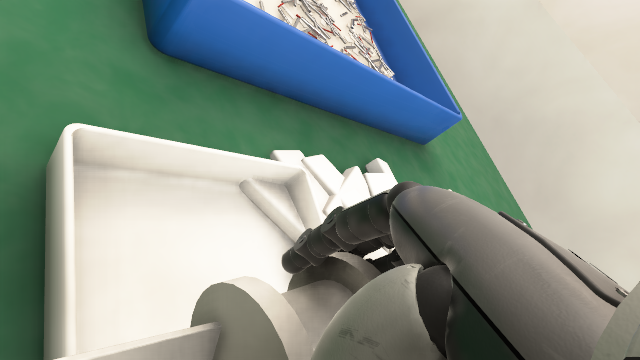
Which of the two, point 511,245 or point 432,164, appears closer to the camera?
point 511,245

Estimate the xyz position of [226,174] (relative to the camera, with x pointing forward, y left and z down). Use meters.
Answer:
(0.328, 0.080, -0.005)

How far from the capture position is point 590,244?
0.98 meters

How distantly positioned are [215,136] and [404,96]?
31.4cm

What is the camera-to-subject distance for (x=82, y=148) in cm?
24.6

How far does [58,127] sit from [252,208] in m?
0.16

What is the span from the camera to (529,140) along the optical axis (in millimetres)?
1112

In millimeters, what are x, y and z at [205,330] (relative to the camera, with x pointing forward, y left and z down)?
(133, 40, 53)

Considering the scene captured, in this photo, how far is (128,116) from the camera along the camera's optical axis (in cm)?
31.4

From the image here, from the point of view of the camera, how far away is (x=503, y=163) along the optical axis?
1155 millimetres

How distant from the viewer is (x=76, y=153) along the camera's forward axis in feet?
0.82

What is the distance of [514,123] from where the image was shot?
1.15m

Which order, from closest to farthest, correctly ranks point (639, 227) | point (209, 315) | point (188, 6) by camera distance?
point (209, 315)
point (188, 6)
point (639, 227)

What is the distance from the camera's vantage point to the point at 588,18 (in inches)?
57.46

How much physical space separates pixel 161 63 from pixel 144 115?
7.6 cm

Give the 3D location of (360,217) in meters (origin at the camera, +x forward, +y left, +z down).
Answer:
(0.133, -0.014, 0.013)

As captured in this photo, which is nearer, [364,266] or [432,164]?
[364,266]

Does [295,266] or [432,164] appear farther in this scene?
[432,164]

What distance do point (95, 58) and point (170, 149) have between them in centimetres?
12.5

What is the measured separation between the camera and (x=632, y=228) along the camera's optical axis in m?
0.93

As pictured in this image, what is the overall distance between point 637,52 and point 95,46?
169.2cm

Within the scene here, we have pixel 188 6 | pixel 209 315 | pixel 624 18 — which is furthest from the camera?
pixel 624 18

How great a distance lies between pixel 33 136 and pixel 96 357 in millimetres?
211
